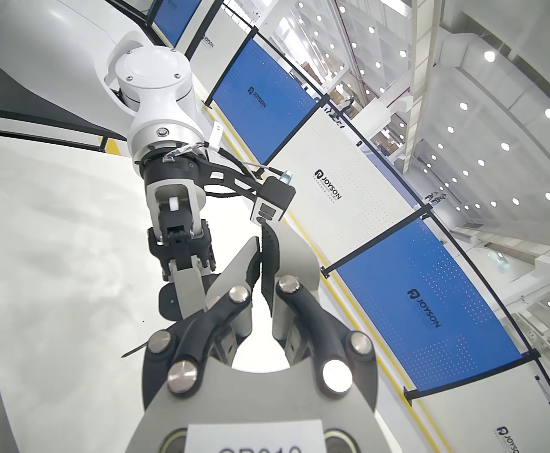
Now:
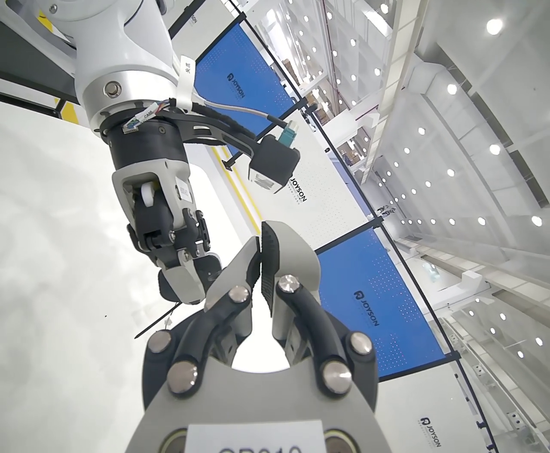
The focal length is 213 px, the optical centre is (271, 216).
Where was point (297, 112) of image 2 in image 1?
[321, 110]
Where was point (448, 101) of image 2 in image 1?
[487, 69]
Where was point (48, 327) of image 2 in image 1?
[95, 334]
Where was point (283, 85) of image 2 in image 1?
[305, 88]
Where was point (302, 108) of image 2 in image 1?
[326, 105]
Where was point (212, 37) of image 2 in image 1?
[230, 56]
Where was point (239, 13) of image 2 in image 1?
[252, 28]
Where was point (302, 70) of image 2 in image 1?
[323, 69]
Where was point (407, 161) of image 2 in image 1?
[452, 140]
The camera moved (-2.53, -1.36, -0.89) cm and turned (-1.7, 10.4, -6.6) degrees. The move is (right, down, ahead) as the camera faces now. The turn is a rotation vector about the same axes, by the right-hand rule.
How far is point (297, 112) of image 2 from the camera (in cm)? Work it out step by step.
In image 1: (321, 110)
Lens distortion: small
Without the rotation = (321, 110) rotated by (1.7, -10.4, 6.6) degrees = (294, 110)
Shift in x = 294 − 297 = -3 px, too small to triangulate
Estimated depth ≈ 150.2 cm
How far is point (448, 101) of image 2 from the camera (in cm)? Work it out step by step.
In image 1: (487, 69)
Lens distortion: too large to triangulate
Estimated depth ≈ 297.9 cm
